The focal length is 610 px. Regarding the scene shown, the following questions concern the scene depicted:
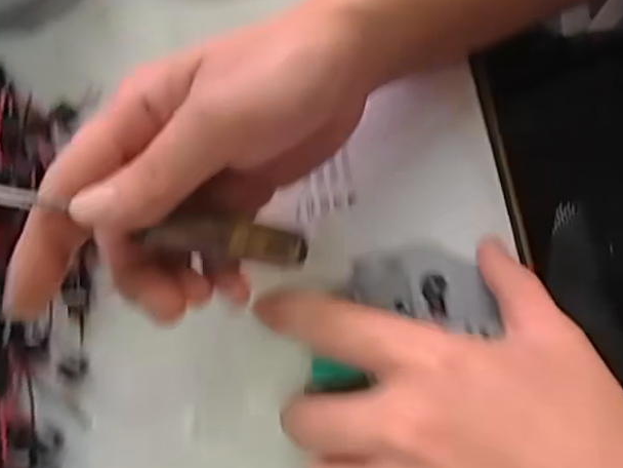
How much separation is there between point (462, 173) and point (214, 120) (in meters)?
0.138

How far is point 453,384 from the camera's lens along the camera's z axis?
208 millimetres

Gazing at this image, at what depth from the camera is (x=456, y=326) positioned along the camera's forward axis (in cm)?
27.5

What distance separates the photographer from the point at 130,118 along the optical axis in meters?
0.229

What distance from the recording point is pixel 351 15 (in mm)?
235

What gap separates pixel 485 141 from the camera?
0.297 metres

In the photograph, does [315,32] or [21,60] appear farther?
[21,60]

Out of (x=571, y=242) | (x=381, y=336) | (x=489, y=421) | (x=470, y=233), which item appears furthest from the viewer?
(x=571, y=242)

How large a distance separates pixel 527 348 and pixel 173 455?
17.1 centimetres

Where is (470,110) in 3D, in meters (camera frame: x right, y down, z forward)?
(0.082, -0.063, 0.297)

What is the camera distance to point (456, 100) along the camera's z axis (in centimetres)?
29.8

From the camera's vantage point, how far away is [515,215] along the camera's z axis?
293 millimetres

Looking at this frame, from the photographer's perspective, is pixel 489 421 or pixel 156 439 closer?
pixel 489 421

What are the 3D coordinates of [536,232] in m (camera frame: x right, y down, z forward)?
(0.150, -0.002, 0.392)

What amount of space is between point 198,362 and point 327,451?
9.4 cm

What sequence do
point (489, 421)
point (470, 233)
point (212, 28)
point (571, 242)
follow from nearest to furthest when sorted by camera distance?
1. point (489, 421)
2. point (470, 233)
3. point (212, 28)
4. point (571, 242)

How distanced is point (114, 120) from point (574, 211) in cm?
28.9

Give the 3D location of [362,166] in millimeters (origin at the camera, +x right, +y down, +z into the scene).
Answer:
(27, -36, 310)

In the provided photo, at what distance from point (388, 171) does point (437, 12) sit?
8.3cm

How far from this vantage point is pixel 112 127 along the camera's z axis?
23.0cm

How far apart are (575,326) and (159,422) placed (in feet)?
0.629

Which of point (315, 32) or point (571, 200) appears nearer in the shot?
point (315, 32)

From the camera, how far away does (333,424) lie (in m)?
0.235
